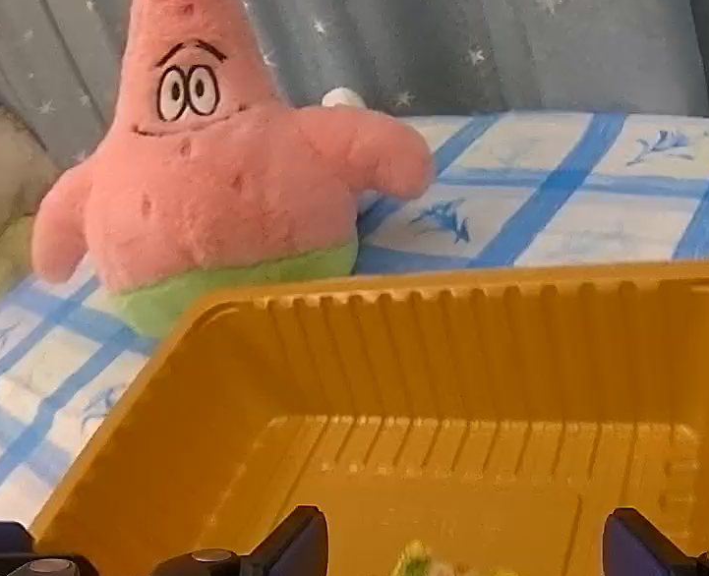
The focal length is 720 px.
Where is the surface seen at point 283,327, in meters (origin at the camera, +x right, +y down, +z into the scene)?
(-0.034, 0.019, 0.356)

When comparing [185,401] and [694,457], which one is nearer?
[694,457]

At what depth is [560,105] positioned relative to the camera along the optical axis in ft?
1.894

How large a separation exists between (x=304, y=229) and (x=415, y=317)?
0.109 m

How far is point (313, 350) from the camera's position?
354mm

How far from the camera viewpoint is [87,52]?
101.7cm

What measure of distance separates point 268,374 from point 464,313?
0.388ft

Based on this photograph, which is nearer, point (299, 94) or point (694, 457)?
point (694, 457)

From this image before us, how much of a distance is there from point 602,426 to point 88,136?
1135 mm

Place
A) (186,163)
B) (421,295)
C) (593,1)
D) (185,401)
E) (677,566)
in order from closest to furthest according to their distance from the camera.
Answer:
(677,566) < (421,295) < (185,401) < (186,163) < (593,1)

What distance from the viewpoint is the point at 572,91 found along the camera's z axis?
1.824 feet

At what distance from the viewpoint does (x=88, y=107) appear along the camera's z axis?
118.2cm

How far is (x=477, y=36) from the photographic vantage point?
0.706m

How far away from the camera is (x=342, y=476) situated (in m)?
0.333

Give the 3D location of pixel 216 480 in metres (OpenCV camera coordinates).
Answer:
(-0.069, 0.092, 0.349)

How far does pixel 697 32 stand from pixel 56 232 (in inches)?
19.54

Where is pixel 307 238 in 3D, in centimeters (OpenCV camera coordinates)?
(-2.6, -2.7, 40.4)

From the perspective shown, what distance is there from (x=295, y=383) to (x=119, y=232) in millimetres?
133

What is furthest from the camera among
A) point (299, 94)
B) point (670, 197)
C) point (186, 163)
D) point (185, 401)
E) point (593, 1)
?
point (299, 94)

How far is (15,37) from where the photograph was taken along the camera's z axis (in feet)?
3.714

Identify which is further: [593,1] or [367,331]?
[593,1]

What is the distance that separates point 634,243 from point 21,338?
49.8cm

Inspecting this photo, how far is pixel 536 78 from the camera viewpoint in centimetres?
59.1
